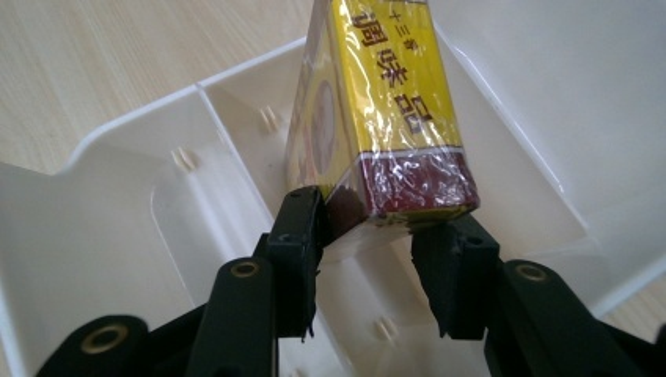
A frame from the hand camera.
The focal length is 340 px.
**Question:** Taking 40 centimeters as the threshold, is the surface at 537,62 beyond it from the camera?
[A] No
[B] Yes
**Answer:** [A]

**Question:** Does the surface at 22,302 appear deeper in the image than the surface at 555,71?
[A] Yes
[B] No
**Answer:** [B]

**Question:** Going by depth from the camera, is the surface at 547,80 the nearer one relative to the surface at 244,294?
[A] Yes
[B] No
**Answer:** [B]

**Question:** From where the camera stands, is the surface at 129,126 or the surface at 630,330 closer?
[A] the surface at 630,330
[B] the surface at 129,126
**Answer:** [B]

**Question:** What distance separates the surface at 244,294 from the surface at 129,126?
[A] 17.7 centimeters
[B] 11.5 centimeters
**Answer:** [B]

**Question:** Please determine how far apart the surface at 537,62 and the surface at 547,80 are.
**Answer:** 1.1 centimeters.

